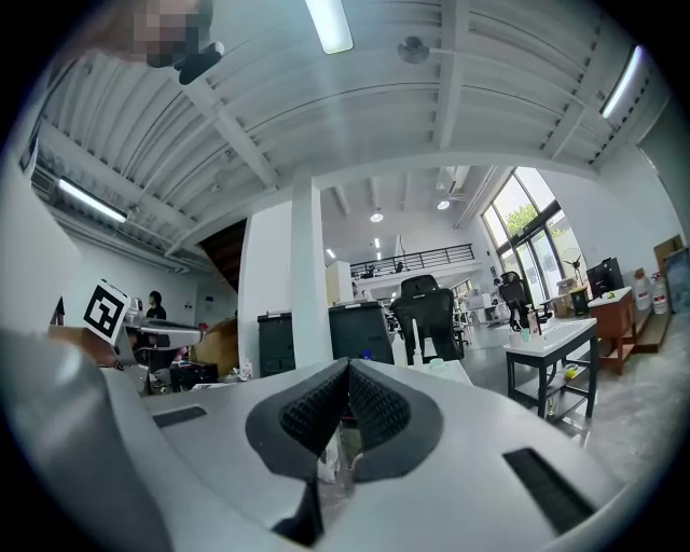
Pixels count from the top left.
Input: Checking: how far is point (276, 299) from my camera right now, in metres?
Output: 2.19
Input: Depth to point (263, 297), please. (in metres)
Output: 1.94
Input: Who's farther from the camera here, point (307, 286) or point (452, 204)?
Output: point (452, 204)
